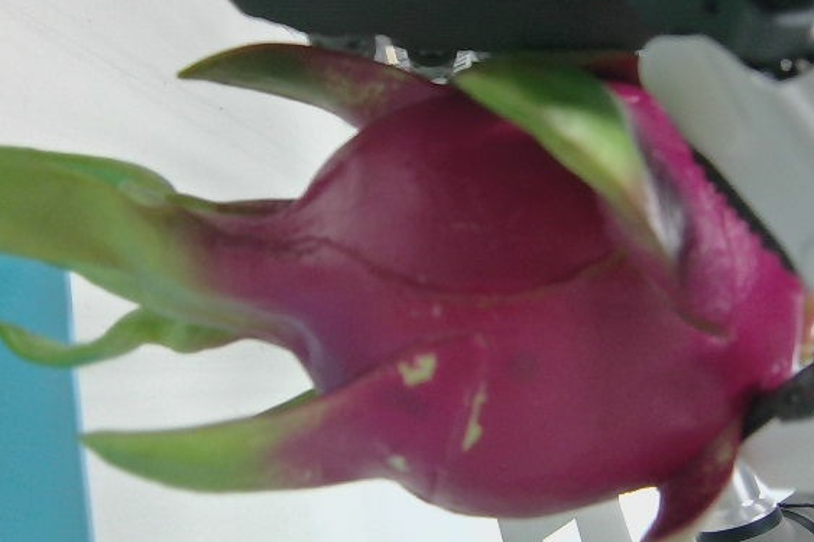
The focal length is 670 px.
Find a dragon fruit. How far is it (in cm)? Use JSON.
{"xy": [535, 321], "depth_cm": 11.3}
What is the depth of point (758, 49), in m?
0.08
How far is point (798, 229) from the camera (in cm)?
8.6
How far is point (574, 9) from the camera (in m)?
0.09
